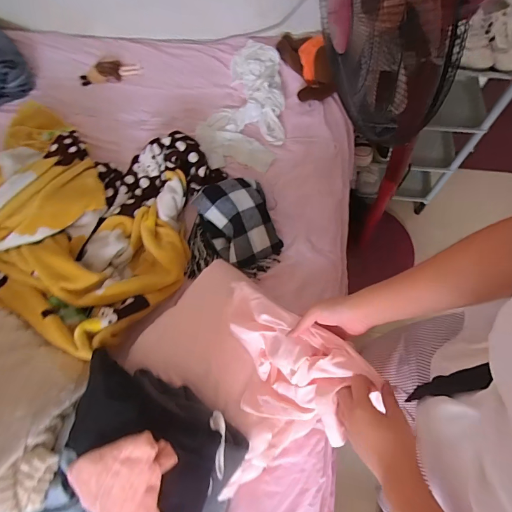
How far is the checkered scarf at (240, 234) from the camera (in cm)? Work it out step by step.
Edges: (246, 179), (246, 276)
Real size: about 24.6 cm
Size in pixels = 276 - 179 = 97 px
Focal length: about 360 px
Depth = focal length * real size / size in pixels = 360 * 24.6 / 97 = 91.3 cm
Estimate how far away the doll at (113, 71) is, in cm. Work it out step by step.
Edges: (79, 77), (141, 68)
Real size: about 21.3 cm
Size in pixels = sqrt((141 - 79)^2 + (77 - 68)^2) = 63 px
Depth = focal length * real size / size in pixels = 360 * 21.3 / 63 = 121.7 cm
